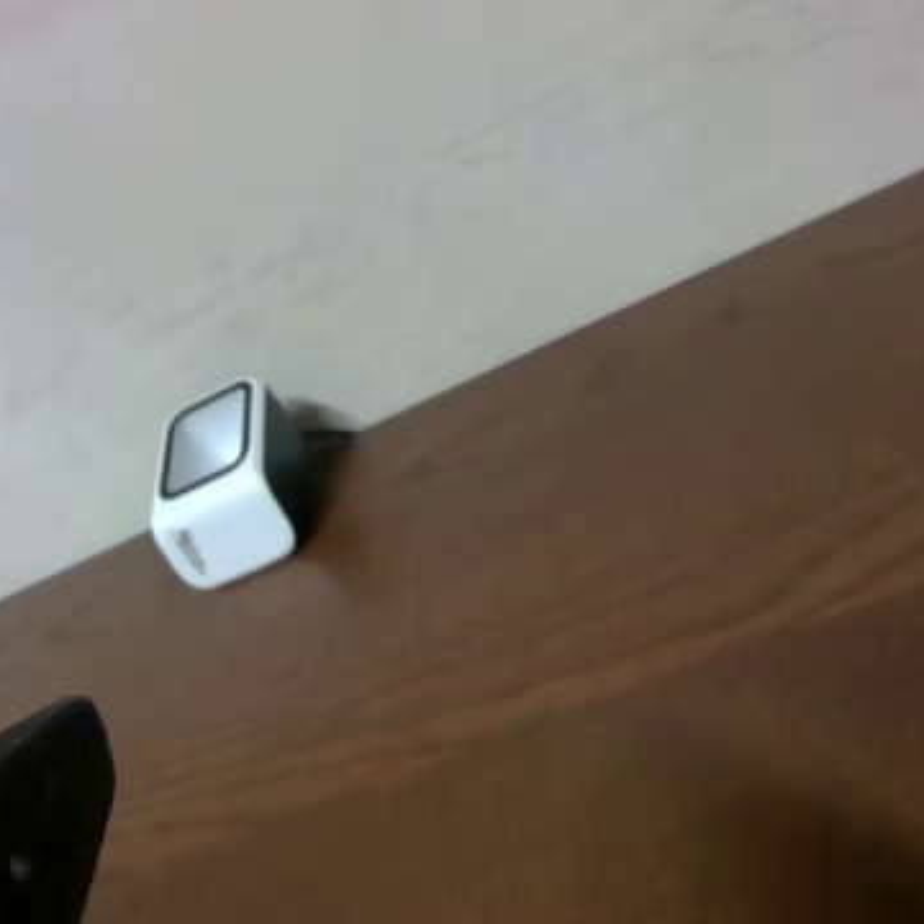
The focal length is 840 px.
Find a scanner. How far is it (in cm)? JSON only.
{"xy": [229, 483], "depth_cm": 51.0}
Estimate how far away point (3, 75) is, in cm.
52.3
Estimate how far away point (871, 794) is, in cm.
24.4
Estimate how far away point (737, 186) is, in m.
0.561
